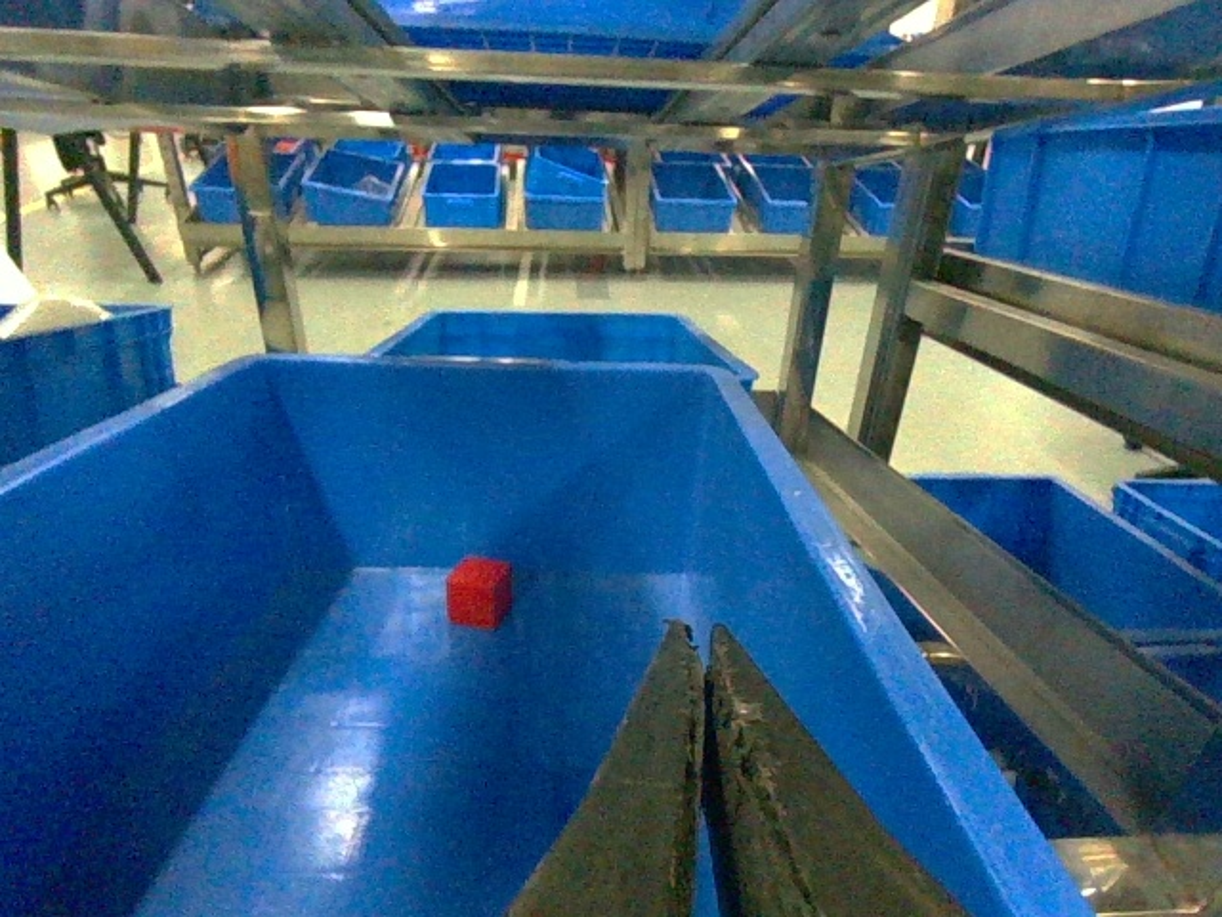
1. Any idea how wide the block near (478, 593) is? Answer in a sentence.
I'd say 4.5 cm.
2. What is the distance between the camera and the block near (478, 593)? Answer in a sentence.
The block near (478, 593) sits about 52.4 cm away.
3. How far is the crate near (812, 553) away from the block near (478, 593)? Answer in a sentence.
They're about 30.3 cm apart.
